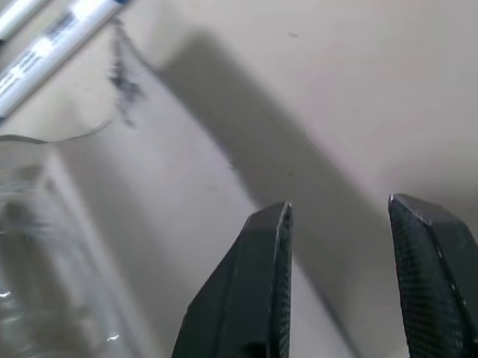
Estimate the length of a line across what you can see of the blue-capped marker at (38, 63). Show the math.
True span: about 1.7 cm
Endpoints: (25, 50), (49, 74)
Span in pixels = sqrt((49 - 25)^2 + (74 - 50)^2) = 34 px
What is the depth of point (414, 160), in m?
0.130
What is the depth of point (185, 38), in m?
0.187
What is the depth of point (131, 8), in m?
0.208
